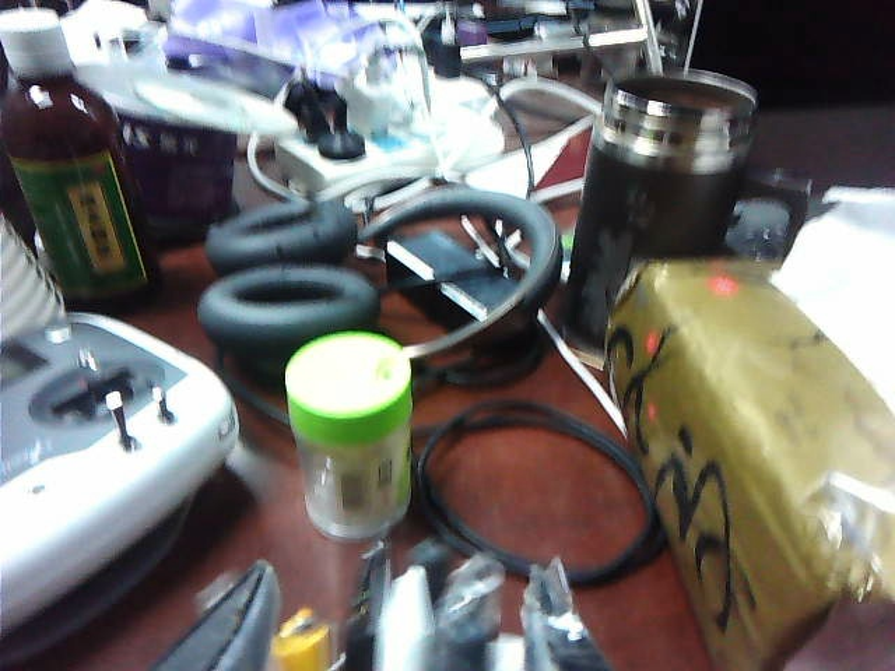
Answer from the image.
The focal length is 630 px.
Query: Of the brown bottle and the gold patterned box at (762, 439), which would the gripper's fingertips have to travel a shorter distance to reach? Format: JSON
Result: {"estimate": "gold patterned box"}
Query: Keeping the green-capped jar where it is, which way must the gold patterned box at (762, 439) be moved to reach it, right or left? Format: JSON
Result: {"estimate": "left"}
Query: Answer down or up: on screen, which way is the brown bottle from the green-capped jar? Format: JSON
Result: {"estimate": "up"}
